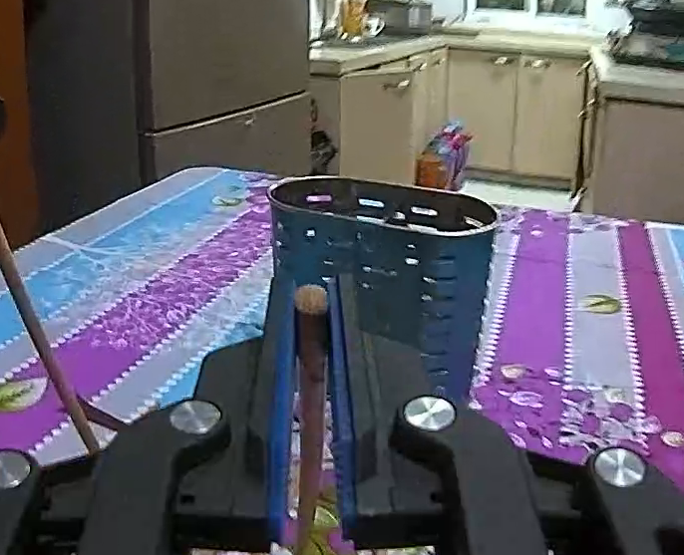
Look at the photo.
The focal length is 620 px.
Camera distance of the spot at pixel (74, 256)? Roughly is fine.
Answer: about 62 cm
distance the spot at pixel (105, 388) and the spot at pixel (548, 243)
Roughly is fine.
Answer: about 49 cm
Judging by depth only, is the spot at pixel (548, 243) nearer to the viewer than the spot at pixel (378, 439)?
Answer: nope
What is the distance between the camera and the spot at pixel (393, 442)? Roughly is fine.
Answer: about 8 cm
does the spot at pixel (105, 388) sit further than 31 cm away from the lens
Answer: yep
